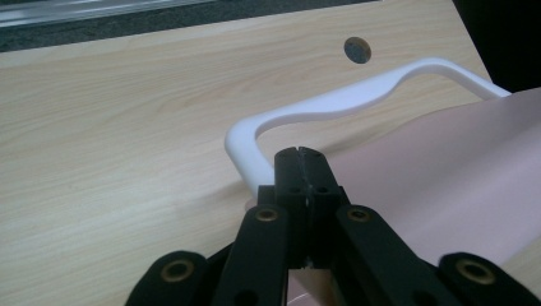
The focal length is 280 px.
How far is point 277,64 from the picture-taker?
40.8cm

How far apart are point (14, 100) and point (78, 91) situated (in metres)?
0.07

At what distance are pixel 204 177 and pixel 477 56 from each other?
1.764 feet

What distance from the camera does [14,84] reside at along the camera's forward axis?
12.68 inches

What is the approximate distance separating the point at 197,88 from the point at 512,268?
0.54 m

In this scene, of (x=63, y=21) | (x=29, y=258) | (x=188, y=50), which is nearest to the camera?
(x=29, y=258)

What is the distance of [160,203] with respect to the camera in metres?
0.33

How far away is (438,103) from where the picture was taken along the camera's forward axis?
46.5 cm

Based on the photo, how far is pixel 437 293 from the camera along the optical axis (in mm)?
49

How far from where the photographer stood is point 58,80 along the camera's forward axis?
33.4 cm

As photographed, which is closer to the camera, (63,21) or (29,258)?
(29,258)

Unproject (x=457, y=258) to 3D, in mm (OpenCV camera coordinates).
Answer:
(40, 23, 59)

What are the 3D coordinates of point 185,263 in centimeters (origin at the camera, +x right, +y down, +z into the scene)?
(-1.9, 2.4, 6.0)

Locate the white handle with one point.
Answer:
(332, 101)

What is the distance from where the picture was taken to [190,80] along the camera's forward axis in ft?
1.22

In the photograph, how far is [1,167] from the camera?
0.990 ft

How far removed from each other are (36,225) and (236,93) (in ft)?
0.91

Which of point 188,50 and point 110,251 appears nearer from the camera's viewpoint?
point 110,251
